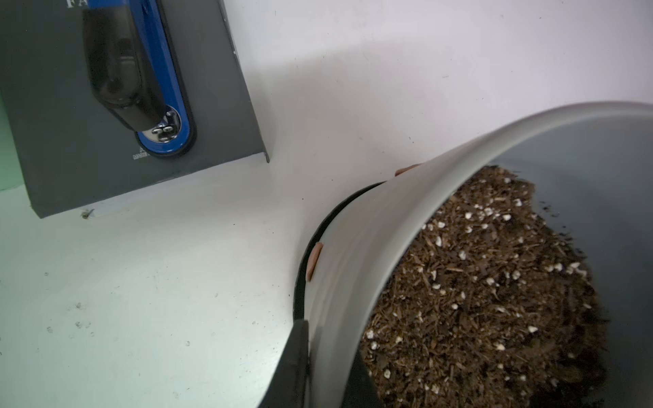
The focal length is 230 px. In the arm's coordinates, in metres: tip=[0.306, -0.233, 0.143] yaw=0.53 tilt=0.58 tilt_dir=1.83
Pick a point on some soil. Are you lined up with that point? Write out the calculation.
Soil: pixel (486, 329)
Going straight down, the gripper lands at: (322, 330)
Gap right in the image ~ 0.097 m
Gap up in the image ~ -0.014 m
Image right, in the arm's axes = (cos(yaw), sin(yaw)) = (cos(0.53), sin(0.53)) = (0.863, 0.506)
Image up, in the arm's axes = (-sin(yaw), cos(yaw)) = (-0.506, 0.863)
Move = gap right * image right + gap up * image up = 0.097 * (0.863, 0.506) + (-0.014) * (-0.506, 0.863) = (0.091, 0.037) m
Target = tip + move = (0.306, -0.233) + (0.091, 0.037) = (0.397, -0.196) m
Distance to move = sqrt(0.091**2 + 0.037**2) = 0.098 m
Lined up (within 0.02 m)? 0.098 >= 0.02, so no
